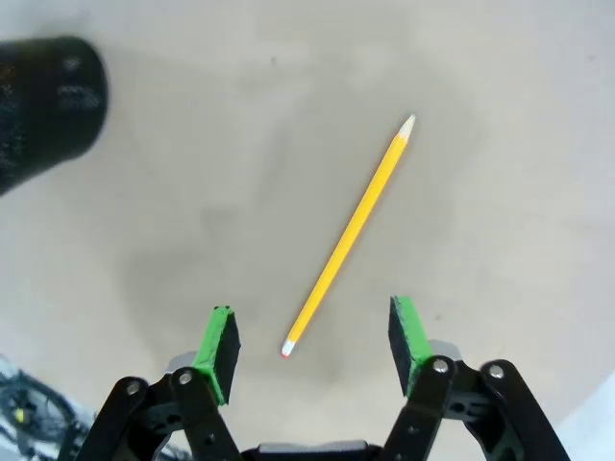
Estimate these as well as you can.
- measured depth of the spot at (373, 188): 7.2 inches
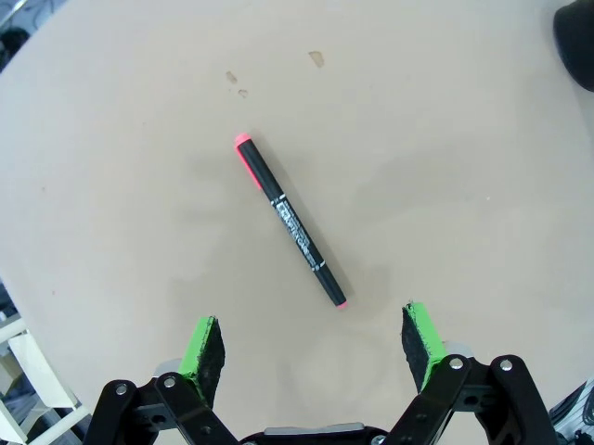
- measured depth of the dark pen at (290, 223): 8.5 inches
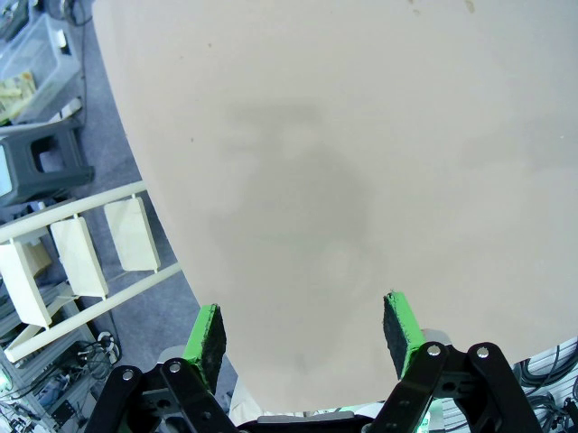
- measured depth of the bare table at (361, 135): 10.9 inches
